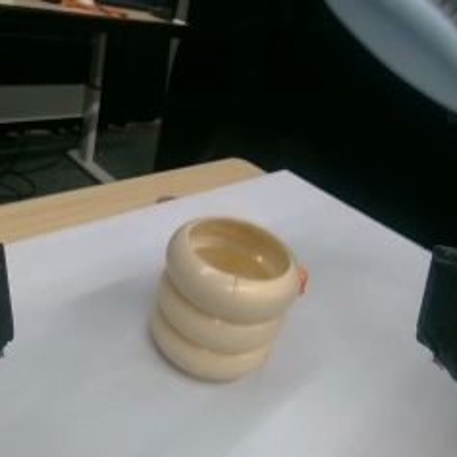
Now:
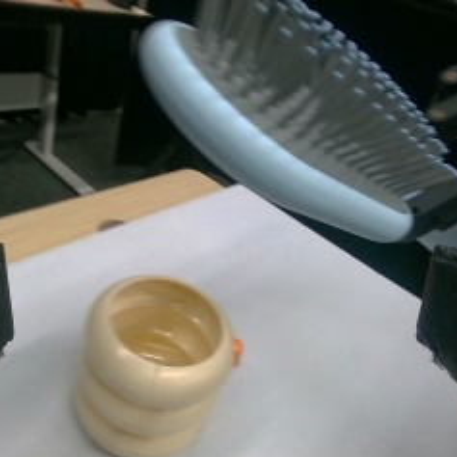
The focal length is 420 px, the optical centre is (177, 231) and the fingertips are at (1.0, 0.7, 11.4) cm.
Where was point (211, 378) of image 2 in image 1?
[280, 296]
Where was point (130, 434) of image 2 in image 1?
[205, 351]
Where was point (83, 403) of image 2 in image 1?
[161, 328]
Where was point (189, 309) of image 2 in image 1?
[257, 247]
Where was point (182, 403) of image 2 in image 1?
[255, 318]
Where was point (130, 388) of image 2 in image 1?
[210, 299]
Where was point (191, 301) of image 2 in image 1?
[258, 242]
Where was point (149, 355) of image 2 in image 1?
[228, 272]
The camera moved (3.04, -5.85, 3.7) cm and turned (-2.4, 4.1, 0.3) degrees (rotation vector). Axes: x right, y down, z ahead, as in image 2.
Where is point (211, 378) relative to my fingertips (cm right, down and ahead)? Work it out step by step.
In image 1: (280, 296)
Lens distortion: small
Corrected for the turn = (280, 296) rotated by (2.4, -4.1, -0.3) degrees = (248, 277)
Shift in y = 277 − 378 = -101 px
Pixels from centre = 277 − 231 = 46 px
Depth = (focal length × move down − pixels from centre × move ahead) / shift = (420 × (-5.85) − 46 × 3.7) / (-101) = (-2457 − 170.2) / (-101) = -2627.2 / (-101) = 26.0 cm
Right of the camera = (x − centre x) × depth / focal length = (211 − 177) × 26.0 / 420 = 2.1 cm
Down from the camera = (y − centre y) × depth / focal length = (378 − 231) × 26.0 / 420 = 9.1 cm
From the fingertips = (right, down, depth) − fingertips = (2.1, 9.1, 26.0) − (1.0, 0.7, 11.4) = (1.1, 8.4, 14.6) cm
Between the fingers? no
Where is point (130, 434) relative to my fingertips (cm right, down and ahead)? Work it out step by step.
In image 1: (205, 351)
Lens distortion: small
Corrected for the turn = (205, 351) rotated by (2.4, -4.1, -0.3) degrees = (175, 332)
Shift in y = 332 − 434 = -102 px
Pixels from centre = 332 − 231 = 101 px
Depth = (focal length × move down − pixels from centre × move ahead) / shift = (420 × (-5.85) − 101 × 3.7) / (-102) = (-2457 − 373.7) / (-102) = -2830.7 / (-102) = 27.8 cm
Right of the camera = (x − centre x) × depth / focal length = (130 − 177) × 27.8 / 420 = -3.1 cm
Down from the camera = (y − centre y) × depth / focal length = (434 − 231) × 27.8 / 420 = 13.4 cm
From the fingertips = (right, down, depth) − fingertips = (-3.1, 13.4, 27.8) − (1.0, 0.7, 11.4) = (-4.1, 12.7, 16.4) cm
Between the fingers? no
